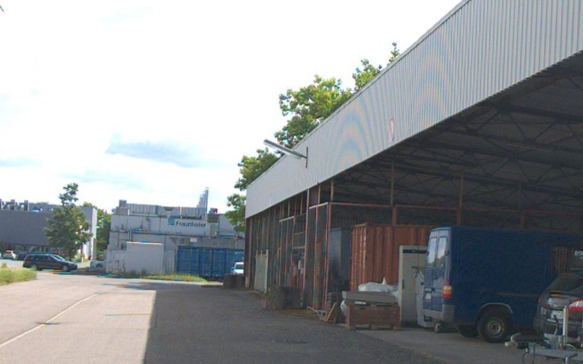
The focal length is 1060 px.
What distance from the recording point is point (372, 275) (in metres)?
28.9

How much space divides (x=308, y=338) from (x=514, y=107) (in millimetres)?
7432

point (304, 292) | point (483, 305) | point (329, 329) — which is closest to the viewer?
point (483, 305)

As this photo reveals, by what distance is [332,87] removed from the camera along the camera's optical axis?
233ft

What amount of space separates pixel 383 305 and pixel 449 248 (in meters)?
4.24

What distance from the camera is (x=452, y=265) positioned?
70.9 feet

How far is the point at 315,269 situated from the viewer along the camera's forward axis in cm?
3333

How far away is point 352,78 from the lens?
70.1 metres

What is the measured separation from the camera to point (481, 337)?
2268 centimetres

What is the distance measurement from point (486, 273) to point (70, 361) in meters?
9.51

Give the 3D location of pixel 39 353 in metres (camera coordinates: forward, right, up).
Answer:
(17.07, -4.10, -2.66)

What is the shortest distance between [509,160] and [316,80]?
40.8m

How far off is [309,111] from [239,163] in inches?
257

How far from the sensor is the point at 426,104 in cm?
1966

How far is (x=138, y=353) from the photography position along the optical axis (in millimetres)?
17192

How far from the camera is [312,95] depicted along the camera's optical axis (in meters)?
71.2

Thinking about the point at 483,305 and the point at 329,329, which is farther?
the point at 329,329

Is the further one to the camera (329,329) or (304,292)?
(304,292)

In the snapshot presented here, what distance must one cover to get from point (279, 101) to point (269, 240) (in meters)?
23.5

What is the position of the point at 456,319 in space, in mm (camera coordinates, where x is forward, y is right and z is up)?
(21524, 3389, -2689)

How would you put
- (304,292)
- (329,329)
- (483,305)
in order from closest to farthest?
(483,305), (329,329), (304,292)

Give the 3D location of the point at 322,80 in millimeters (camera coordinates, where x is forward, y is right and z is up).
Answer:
(72391, 2124, 6538)
